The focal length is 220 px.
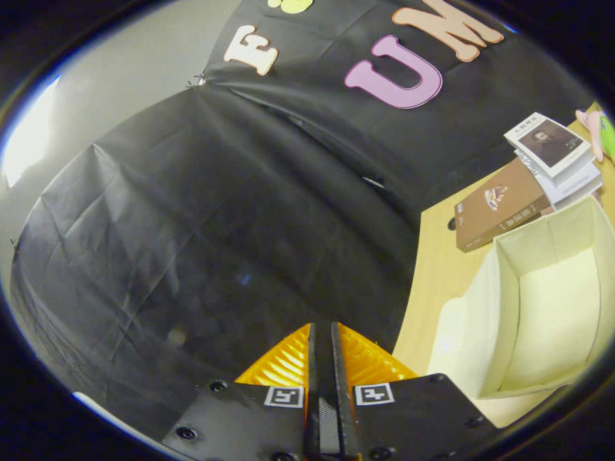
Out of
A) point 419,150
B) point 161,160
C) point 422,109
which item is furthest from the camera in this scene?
point 419,150

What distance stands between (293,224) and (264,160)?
29.2cm

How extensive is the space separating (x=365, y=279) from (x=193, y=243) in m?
0.603

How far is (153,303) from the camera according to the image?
435 millimetres

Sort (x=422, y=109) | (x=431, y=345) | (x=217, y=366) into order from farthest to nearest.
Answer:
(x=422, y=109)
(x=217, y=366)
(x=431, y=345)

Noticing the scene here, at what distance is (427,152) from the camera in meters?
0.768

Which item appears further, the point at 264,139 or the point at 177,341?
the point at 264,139

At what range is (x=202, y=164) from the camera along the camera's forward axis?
62.8 cm

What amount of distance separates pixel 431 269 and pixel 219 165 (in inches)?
30.61

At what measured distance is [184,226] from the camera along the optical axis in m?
0.547

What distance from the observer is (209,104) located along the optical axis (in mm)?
740

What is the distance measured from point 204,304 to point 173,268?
136 millimetres

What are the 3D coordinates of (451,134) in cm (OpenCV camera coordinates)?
(54.4, -43.8, 64.8)

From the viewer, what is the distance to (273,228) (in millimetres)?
697

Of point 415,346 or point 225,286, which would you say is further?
point 225,286

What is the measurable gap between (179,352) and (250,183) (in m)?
0.622

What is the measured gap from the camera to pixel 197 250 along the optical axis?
54.8cm

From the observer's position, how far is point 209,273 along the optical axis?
0.547 m

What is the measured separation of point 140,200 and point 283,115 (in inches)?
28.65

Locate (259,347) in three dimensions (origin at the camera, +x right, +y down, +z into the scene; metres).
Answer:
(-0.142, 0.376, 0.533)

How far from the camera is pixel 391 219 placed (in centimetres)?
90.7

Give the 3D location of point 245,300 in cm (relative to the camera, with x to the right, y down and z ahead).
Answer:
(-17.6, 21.9, 57.3)
